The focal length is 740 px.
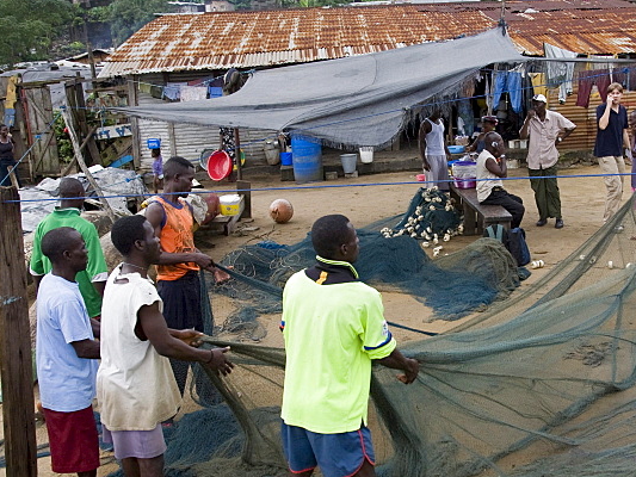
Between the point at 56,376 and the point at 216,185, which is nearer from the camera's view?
the point at 56,376

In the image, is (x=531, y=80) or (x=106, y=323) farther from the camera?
(x=531, y=80)

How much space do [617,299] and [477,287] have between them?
2494 millimetres

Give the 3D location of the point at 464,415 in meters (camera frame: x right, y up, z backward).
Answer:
(0.68, -0.83, -3.38)

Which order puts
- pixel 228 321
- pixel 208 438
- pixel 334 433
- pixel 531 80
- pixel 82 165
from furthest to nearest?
pixel 531 80, pixel 82 165, pixel 228 321, pixel 208 438, pixel 334 433

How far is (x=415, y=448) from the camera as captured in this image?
3.23m

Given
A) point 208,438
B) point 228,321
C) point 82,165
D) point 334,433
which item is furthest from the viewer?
point 82,165

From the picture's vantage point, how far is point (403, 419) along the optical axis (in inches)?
126

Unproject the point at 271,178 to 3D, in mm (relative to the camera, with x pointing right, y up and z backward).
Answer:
(-833, 1114, -14111)

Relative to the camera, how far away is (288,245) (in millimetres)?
8774

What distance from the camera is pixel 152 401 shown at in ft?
10.5

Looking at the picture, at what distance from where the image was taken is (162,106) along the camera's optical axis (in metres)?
8.22

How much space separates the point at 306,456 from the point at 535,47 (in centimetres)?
1196

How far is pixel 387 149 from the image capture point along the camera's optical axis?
14.6 meters

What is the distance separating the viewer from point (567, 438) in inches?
140

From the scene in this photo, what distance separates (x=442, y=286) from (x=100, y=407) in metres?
4.04

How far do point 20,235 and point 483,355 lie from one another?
8.19 ft

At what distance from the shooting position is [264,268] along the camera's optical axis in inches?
280

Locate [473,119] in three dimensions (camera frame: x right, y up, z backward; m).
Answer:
(2.74, 2.09, -12.91)

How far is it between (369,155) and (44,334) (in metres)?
10.7

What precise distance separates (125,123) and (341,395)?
1488cm

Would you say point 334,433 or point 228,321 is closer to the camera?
point 334,433

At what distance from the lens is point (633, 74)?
11.5 meters
